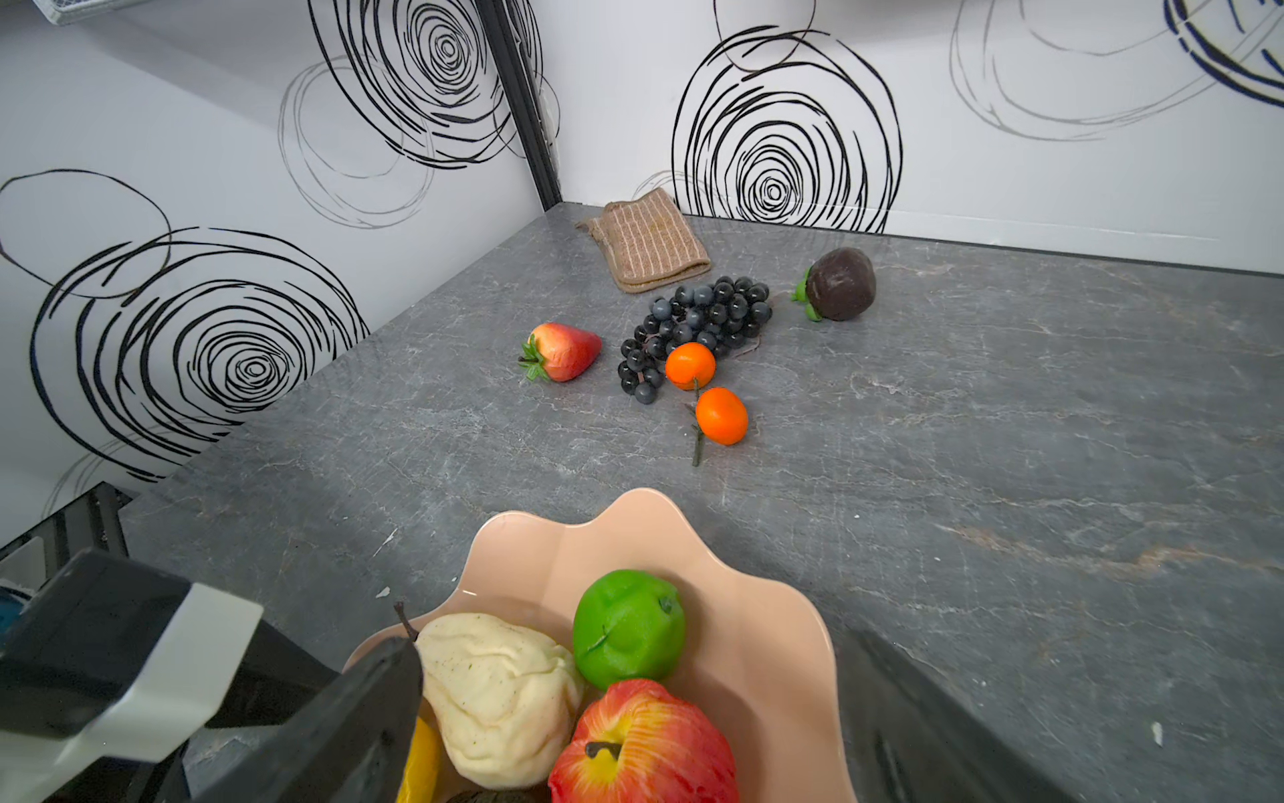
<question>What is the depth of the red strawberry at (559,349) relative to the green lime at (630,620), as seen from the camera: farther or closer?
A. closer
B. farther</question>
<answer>B</answer>
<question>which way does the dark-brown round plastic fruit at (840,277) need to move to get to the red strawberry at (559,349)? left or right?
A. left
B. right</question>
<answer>A</answer>
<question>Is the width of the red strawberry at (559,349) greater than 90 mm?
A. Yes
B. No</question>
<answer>B</answer>
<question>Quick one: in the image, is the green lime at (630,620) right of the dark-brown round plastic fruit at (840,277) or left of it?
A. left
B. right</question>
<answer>A</answer>
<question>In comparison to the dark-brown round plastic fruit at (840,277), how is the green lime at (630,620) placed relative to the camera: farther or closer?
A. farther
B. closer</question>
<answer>B</answer>
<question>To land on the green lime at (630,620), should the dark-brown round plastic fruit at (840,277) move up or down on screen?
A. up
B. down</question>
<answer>B</answer>
